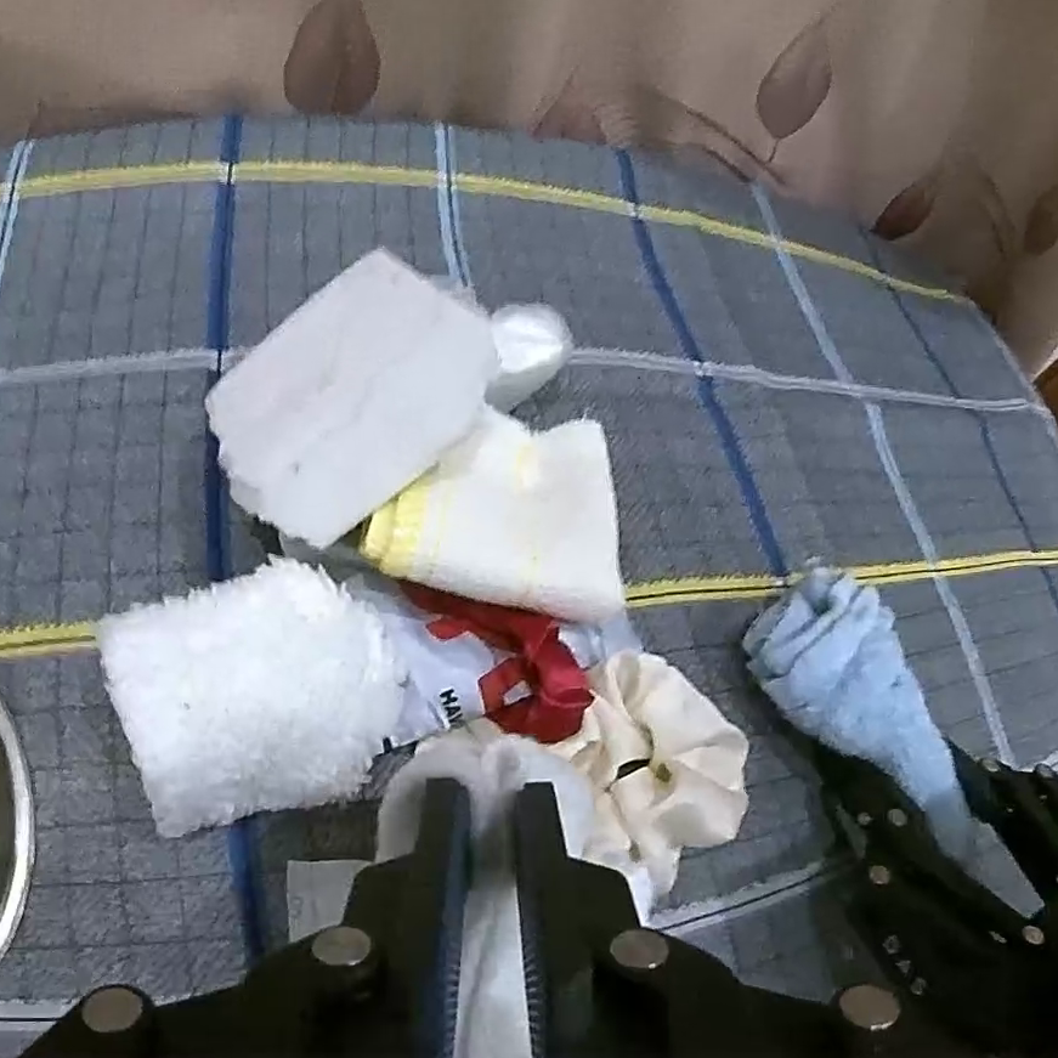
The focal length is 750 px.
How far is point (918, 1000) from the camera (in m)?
0.157
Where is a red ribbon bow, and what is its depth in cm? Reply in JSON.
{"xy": [537, 674], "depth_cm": 19.6}
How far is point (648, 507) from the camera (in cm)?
27.6
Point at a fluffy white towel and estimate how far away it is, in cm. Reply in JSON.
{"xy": [245, 686], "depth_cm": 16.4}
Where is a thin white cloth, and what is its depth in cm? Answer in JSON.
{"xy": [488, 1027], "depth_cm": 12.2}
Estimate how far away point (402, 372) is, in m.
0.171
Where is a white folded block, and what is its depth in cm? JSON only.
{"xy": [343, 395], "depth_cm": 17.6}
